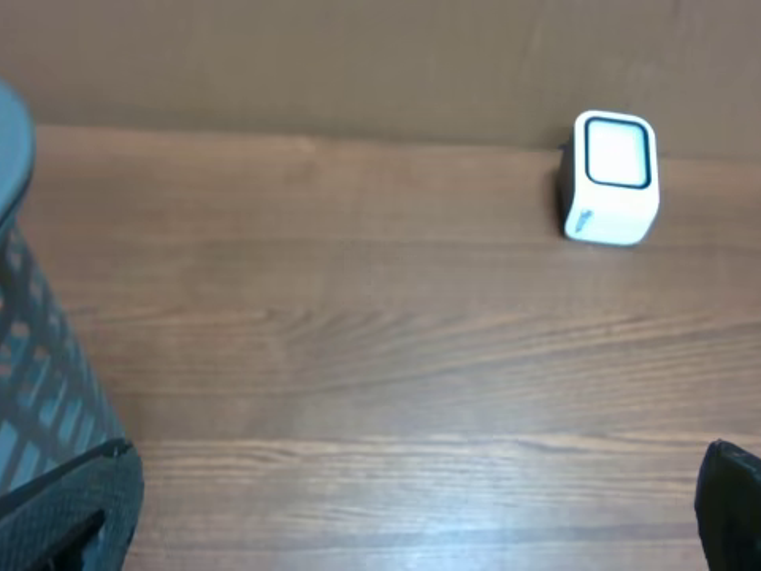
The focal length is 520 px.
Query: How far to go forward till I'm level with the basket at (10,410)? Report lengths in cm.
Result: 8.7
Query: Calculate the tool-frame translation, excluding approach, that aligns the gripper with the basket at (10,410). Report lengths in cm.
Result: 16.0 to the left / 5.9 down
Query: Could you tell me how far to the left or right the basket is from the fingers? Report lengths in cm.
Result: 16.0 to the left
